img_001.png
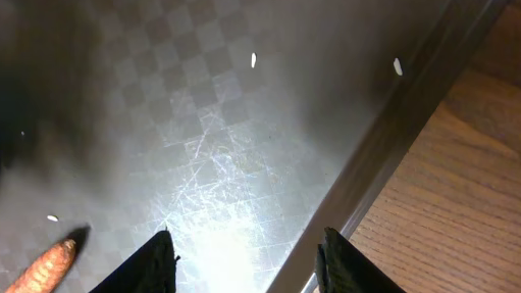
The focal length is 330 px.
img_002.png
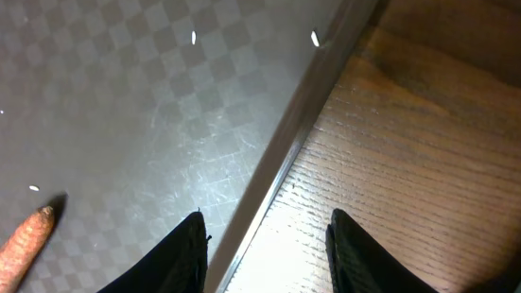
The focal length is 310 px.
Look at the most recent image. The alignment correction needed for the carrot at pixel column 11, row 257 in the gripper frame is 17.0 cm to the left and 9.7 cm down.
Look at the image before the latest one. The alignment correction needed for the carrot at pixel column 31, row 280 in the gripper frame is 12.6 cm to the left and 8.9 cm down.
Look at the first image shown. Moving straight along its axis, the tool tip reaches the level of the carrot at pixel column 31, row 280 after 7.0 cm.
